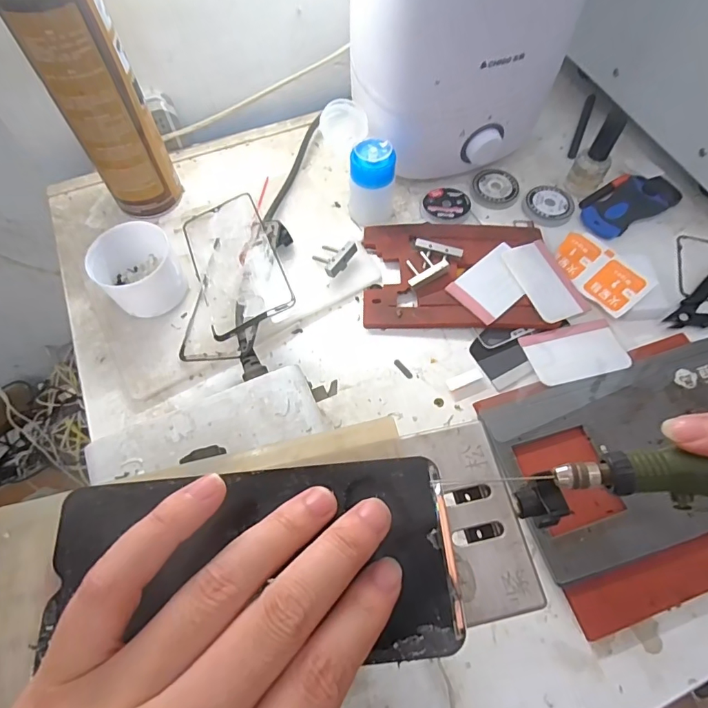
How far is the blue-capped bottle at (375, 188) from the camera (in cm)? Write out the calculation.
Edge pixels: (373, 138), (371, 225)
Real size ≈ 8.0 cm
Apparent size = √((373 - 371)² + (225 - 138)²) = 87 px
Focal length ≈ 450 px
Distance from the camera = focal length · real size / apparent size = 450 · 8.0 / 87 = 41.4 cm
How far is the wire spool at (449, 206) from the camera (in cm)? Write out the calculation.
Edge pixels: (422, 204), (471, 204)
Real size ≈ 4.9 cm
Apparent size = 471 - 422 = 49 px
Distance from the camera = focal length · real size / apparent size = 450 · 4.9 / 49 = 45.0 cm
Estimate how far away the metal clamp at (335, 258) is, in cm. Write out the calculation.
Edge pixels: (324, 269), (355, 242)
Real size ≈ 3.8 cm
Apparent size = √((355 - 324)² + (269 - 242)²) = 41 px
Distance from the camera = focal length · real size / apparent size = 450 · 3.8 / 41 = 41.7 cm
